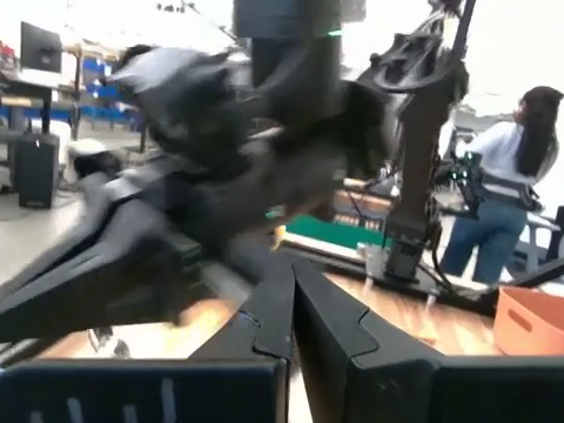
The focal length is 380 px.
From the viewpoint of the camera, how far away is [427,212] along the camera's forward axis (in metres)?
0.634

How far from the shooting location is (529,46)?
3.942 meters

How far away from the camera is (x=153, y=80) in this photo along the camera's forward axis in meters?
0.158

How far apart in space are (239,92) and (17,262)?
2.532 metres

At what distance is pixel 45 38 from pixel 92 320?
4472 mm

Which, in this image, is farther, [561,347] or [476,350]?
[476,350]

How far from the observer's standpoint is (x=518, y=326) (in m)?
0.513

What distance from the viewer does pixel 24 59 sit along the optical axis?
3.445m

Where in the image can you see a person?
[494, 229]

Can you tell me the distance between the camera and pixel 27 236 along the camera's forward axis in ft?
8.198

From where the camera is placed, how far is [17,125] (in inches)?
133.52

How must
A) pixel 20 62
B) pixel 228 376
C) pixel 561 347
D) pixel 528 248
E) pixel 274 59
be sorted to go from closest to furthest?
pixel 228 376
pixel 274 59
pixel 561 347
pixel 528 248
pixel 20 62

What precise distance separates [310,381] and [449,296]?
66.5 centimetres

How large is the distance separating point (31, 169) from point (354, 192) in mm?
2767

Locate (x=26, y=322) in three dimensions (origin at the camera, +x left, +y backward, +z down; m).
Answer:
(0.100, -0.141, 0.043)

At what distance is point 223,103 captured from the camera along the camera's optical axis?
0.156 m

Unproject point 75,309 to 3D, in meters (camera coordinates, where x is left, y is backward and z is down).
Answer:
(0.085, -0.151, 0.040)

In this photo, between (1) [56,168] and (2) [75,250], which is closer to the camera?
(2) [75,250]
